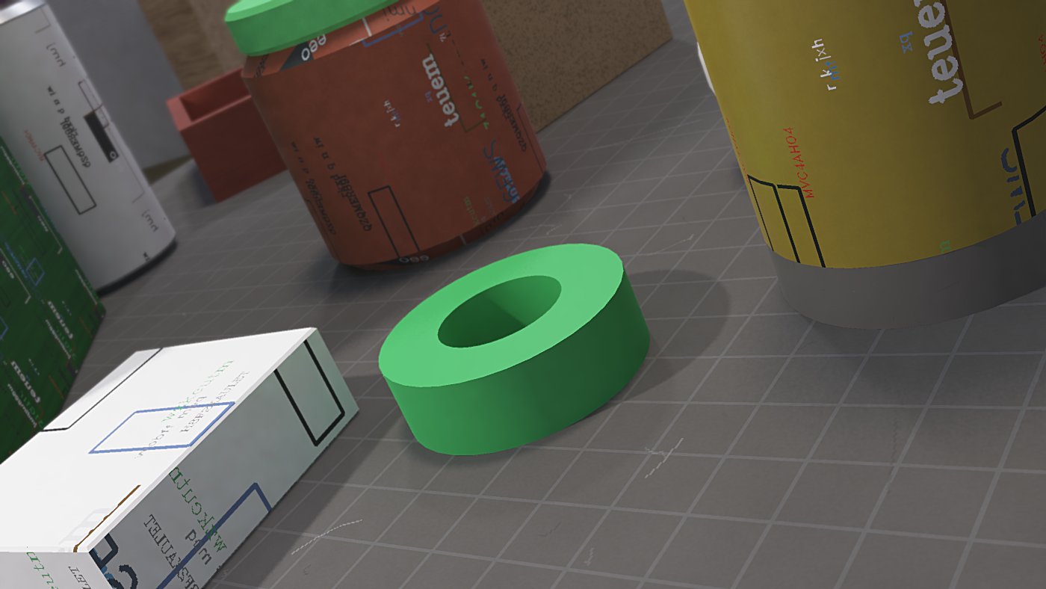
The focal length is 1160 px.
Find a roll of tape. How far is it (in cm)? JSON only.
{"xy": [523, 365], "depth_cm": 24.9}
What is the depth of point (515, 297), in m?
0.293
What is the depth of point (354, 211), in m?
0.377
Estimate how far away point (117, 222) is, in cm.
50.0
